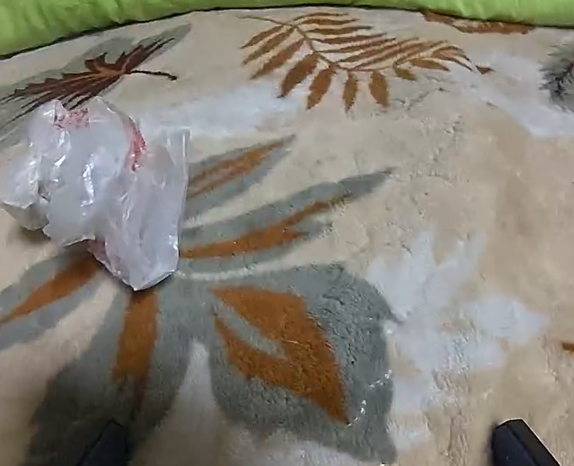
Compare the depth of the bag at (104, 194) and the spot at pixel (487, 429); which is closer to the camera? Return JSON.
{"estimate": "spot at pixel (487, 429)"}
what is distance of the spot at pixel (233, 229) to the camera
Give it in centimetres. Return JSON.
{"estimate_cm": 15.1}
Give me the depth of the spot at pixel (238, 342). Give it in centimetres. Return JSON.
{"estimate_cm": 12.0}
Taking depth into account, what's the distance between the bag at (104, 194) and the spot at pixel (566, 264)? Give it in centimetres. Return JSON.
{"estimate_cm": 15.6}
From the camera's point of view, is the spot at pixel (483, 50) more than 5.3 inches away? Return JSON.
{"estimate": true}
